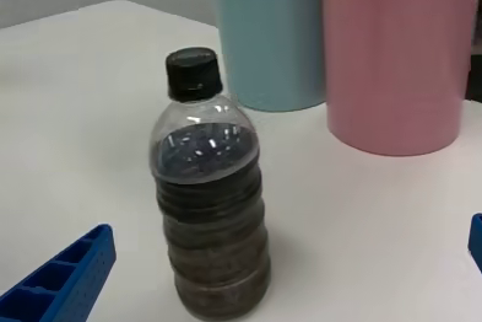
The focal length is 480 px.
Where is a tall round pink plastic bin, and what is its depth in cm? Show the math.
Pixel: (399, 10)
Edge pixels: (325, 36), (472, 28)
Span in pixels = sqrt((472 - 325)^2 + (36 - 28)^2) = 147 px
True span ≈ 14.1 cm
Distance from the camera = focal length * true span / span in pixels = 480 * 14.1 / 147 = 46.0 cm
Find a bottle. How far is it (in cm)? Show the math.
Pixel: (202, 160)
Edge pixels: (157, 188), (261, 178)
Span in pixels = sqrt((261 - 157)^2 + (188 - 178)^2) = 104 px
True span ≈ 6.3 cm
Distance from the camera = focal length * true span / span in pixels = 480 * 6.3 / 104 = 29.1 cm
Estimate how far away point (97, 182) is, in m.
0.480
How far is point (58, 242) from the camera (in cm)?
40.6
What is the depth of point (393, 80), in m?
0.455
